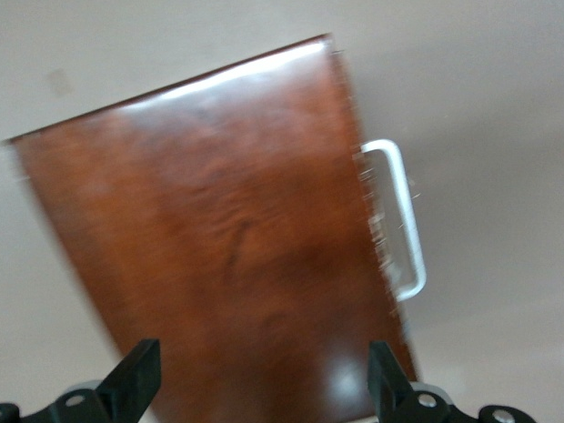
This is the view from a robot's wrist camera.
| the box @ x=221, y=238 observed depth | 29 centimeters |
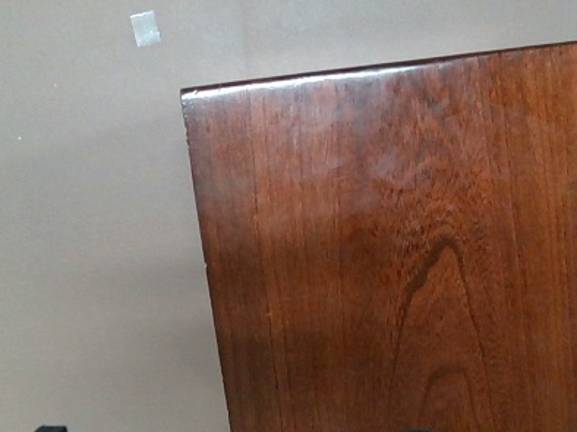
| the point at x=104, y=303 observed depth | 59 centimeters |
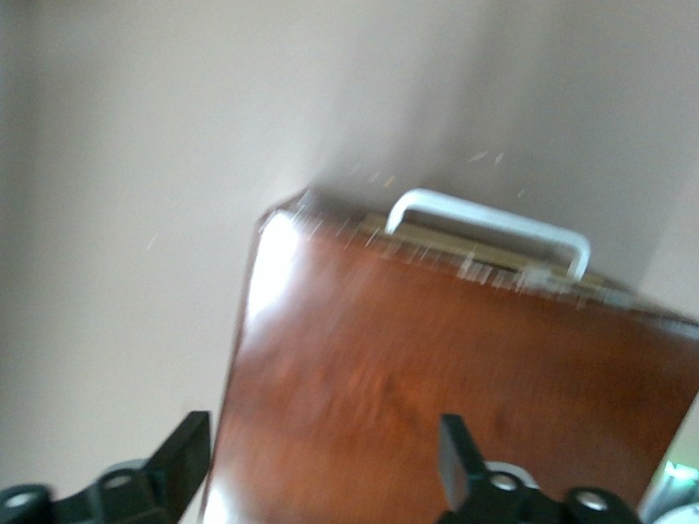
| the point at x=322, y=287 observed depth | 29 centimeters |
